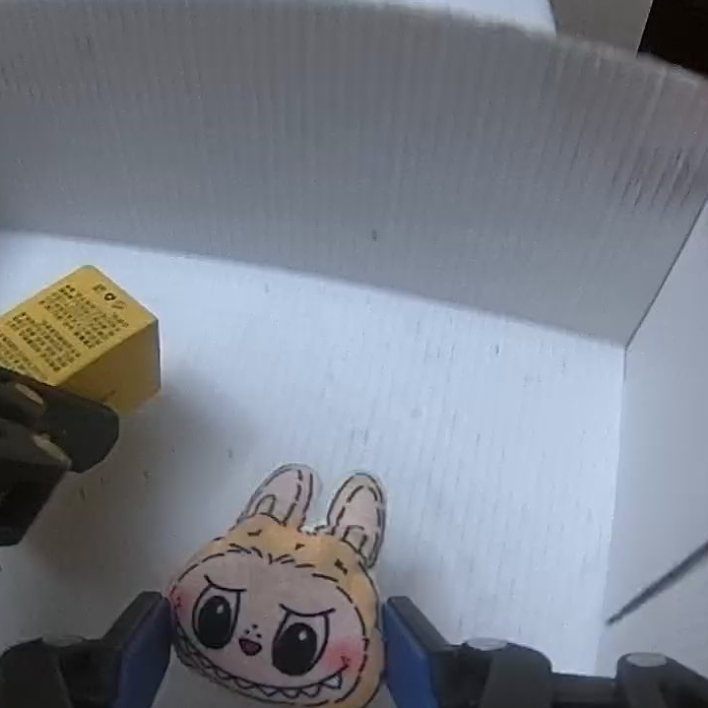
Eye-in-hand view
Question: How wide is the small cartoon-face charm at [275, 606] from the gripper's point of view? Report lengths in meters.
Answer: 0.040 meters.

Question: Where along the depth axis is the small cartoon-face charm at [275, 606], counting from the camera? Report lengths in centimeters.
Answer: 13.4 centimeters.

